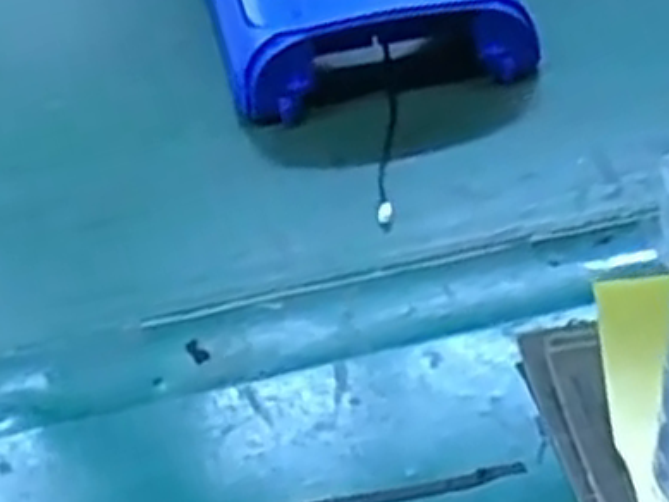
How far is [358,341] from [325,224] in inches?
3.42

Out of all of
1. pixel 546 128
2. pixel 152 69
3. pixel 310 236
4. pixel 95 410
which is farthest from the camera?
pixel 152 69

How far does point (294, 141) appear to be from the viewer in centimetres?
66.9

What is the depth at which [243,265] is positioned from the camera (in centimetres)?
58.6

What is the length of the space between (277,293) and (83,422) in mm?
108

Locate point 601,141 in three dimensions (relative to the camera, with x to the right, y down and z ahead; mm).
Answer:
(142, -58, 652)

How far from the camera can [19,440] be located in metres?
0.512

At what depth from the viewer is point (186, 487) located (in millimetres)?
481

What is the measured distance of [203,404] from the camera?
517 millimetres

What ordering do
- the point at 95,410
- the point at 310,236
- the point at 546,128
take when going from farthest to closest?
the point at 546,128, the point at 310,236, the point at 95,410

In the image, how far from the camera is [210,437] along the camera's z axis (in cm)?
50.3

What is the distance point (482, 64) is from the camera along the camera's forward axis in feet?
2.288

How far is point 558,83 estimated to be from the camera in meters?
0.700

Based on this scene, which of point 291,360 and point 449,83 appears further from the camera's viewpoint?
point 449,83

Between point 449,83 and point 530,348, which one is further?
point 449,83

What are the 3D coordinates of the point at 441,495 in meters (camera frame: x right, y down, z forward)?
(0.041, 0.095, 0.474)

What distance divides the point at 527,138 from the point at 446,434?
0.222m

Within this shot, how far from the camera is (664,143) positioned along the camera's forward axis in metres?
0.646

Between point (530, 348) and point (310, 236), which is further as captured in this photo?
point (310, 236)

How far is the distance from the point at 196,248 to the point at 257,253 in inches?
1.21

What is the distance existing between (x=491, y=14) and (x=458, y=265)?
0.552 ft

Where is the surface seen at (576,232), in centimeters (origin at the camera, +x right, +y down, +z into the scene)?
(11.6, -0.9, 58.5)

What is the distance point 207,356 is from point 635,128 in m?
0.274
